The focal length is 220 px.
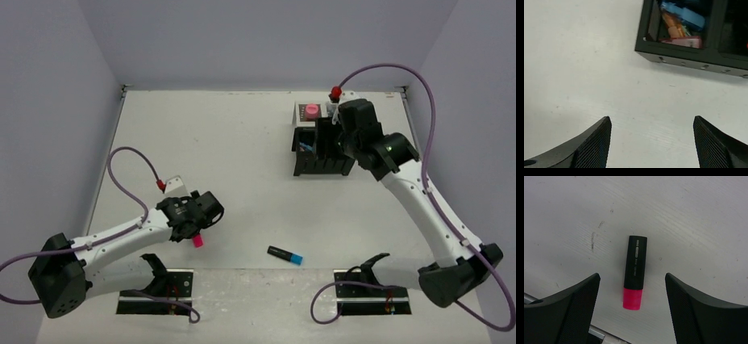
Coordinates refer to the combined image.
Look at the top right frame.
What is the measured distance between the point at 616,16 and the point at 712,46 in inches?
8.70

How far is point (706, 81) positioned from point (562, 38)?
0.948 ft

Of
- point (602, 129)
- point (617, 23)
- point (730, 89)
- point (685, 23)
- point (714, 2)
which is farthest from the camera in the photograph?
point (617, 23)

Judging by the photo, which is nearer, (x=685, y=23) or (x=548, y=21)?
(x=685, y=23)

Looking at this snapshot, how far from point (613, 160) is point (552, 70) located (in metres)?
0.214

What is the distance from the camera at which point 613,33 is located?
0.419 meters

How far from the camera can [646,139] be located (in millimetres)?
407

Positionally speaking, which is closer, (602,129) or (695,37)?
(602,129)

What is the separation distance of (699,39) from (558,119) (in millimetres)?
310

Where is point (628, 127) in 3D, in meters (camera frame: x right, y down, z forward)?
(-0.014, 0.082, 0.414)

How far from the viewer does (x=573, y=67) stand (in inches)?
17.19

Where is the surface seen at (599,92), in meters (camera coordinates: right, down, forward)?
(-0.069, 0.016, 0.426)

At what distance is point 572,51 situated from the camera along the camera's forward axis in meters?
0.437

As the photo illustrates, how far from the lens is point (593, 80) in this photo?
0.428 meters

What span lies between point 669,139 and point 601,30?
0.795 feet

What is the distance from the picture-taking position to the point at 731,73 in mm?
332

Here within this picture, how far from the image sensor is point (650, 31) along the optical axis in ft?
0.994

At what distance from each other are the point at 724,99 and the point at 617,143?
0.704 feet

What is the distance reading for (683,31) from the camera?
342mm

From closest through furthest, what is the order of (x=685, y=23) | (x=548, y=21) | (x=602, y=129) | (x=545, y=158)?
(x=545, y=158), (x=602, y=129), (x=685, y=23), (x=548, y=21)

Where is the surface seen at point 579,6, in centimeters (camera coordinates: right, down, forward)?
(-10.9, -14.9, 43.3)

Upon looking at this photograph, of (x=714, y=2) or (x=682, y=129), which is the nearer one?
(x=714, y=2)

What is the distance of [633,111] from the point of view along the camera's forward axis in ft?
1.351
